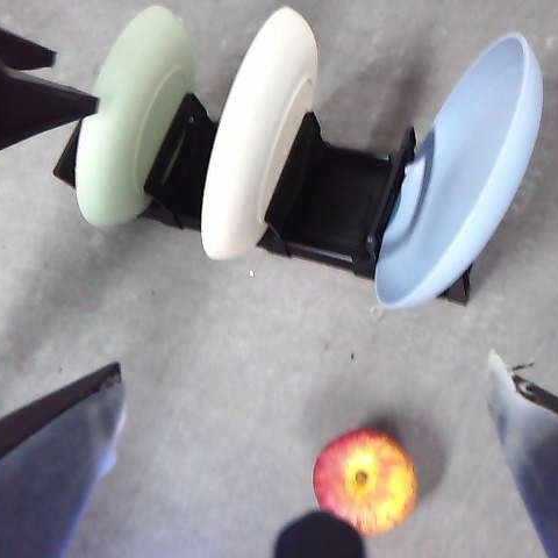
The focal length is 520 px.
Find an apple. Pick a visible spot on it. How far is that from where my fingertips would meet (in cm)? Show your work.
Where the fingertips would meet: at (311, 378), depth: about 13.4 cm
Apple: at (365, 485), depth: about 35.4 cm
Forward = object depth - fingertip depth = 35.4 - 13.4 = 22.0 cm
Right of the fingertips: about 3.7 cm
Down from the fingertips: about 11.4 cm
Total distance = sqrt(forward^2 + right^2 + down^2) = sqrt(22.0^2 + 3.7^2 + 11.4^2) = 25.1 cm
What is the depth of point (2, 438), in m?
0.088
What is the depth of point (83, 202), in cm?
40.8
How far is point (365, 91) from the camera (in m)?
0.531
